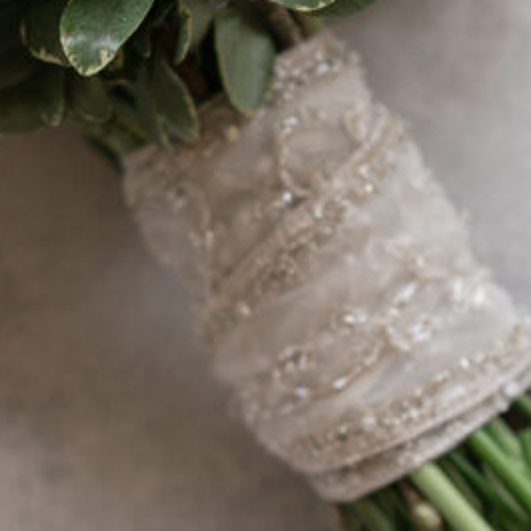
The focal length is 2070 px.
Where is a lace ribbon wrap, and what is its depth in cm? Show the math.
Location: (332, 276)
Opposite edges: (218, 100), (436, 456)
Apparent span = √((436 − 218)² + (456 − 100)²) = 417 px
Physical span ≈ 9.3 cm
Depth = focal length × physical span ÷ apparent span = 2070 × 9.3 ÷ 417 = 46.2 cm
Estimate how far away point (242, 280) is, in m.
0.46
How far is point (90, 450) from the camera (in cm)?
52.8
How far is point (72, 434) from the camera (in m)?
0.53
